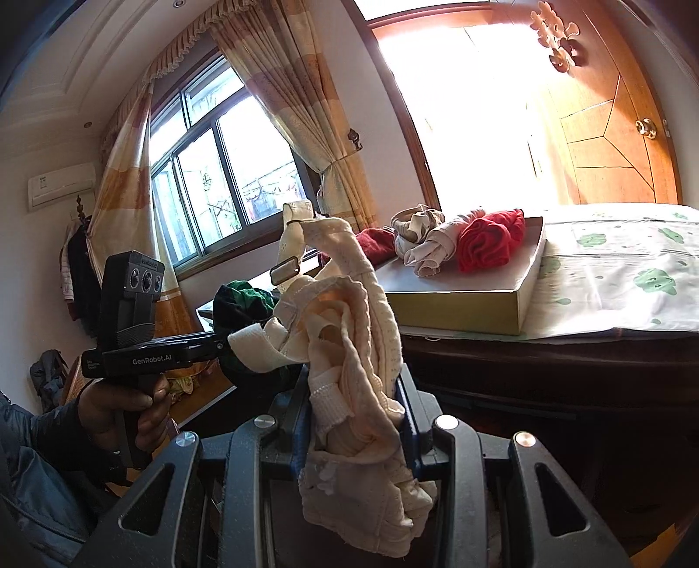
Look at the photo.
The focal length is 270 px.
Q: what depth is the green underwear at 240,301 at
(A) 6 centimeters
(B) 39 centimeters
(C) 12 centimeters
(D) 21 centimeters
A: D
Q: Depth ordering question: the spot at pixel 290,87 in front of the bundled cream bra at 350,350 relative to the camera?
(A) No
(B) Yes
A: A
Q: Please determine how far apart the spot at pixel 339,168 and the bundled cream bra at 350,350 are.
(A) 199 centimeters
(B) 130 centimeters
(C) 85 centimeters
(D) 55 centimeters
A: B
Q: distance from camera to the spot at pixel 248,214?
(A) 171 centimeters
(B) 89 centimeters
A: A
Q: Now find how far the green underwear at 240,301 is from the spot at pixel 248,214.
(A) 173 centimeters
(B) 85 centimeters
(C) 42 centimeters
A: A
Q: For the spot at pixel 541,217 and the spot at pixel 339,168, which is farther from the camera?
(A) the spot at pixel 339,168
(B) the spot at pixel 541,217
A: A
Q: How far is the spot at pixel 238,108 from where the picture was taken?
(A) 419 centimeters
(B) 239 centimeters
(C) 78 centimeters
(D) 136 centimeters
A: D
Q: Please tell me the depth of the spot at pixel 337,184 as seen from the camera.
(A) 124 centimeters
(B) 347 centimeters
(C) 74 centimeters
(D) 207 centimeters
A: A
